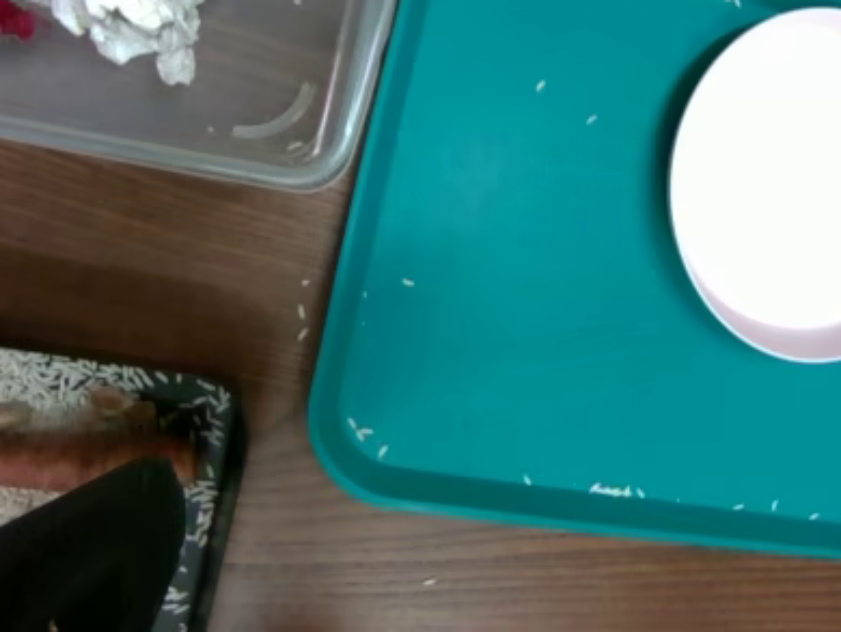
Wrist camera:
the white plate located at x=816, y=158 fingertip range = 34 centimetres
